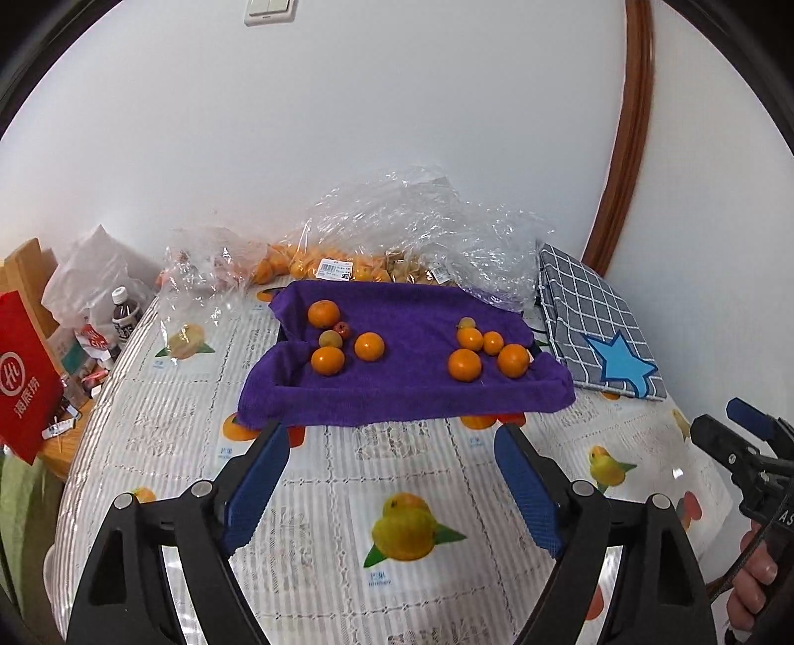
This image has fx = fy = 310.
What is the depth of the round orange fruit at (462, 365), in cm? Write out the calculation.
Actual size: about 4.0 cm
Edge pixels: (447, 365), (481, 365)
Apparent size = 481 - 447 = 34 px
Distance = focal length * actual size / apparent size = 310 * 4.0 / 34 = 36.5 cm
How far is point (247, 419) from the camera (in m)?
0.267
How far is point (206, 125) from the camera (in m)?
0.363
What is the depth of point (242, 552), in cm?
17.6
